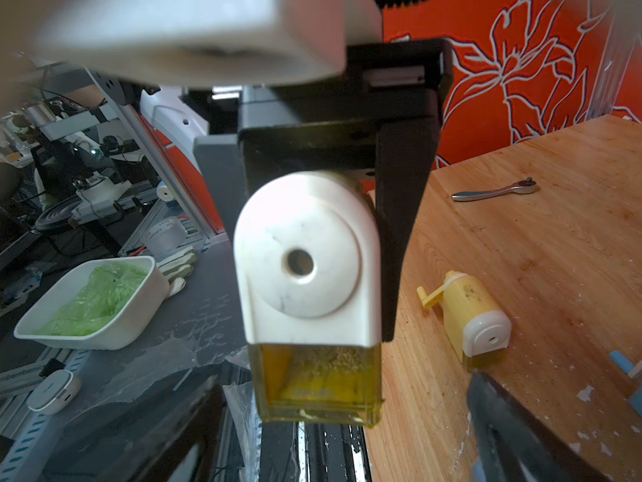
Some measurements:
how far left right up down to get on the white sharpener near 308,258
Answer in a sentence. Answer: Go 1.1 cm left and 4.8 cm up.
